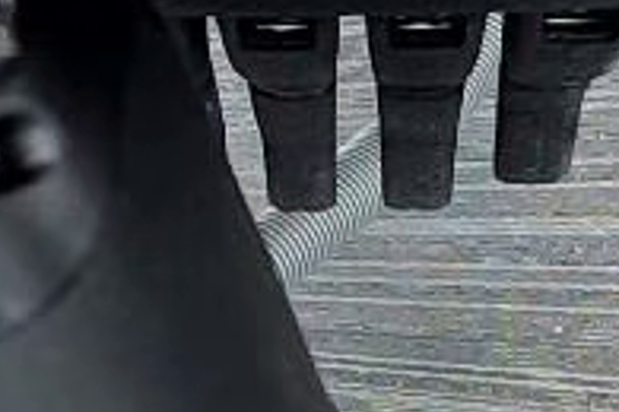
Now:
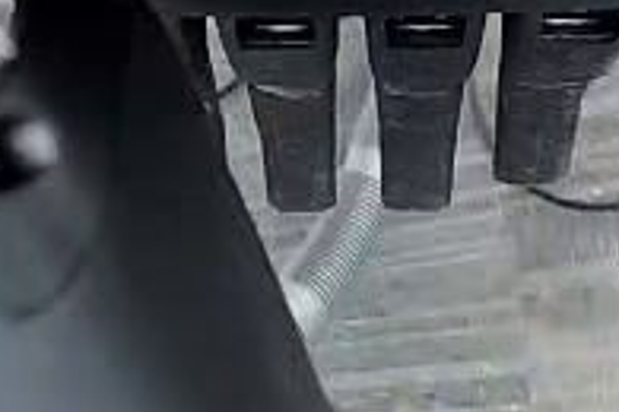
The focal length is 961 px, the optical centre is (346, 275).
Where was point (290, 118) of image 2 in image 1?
on the gripper
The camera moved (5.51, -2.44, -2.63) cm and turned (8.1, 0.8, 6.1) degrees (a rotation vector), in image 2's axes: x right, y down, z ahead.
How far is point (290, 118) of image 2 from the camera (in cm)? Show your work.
Same point in image 1: it moves with the camera, so can't triangulate
Depth by eye ≈ 15.0 cm
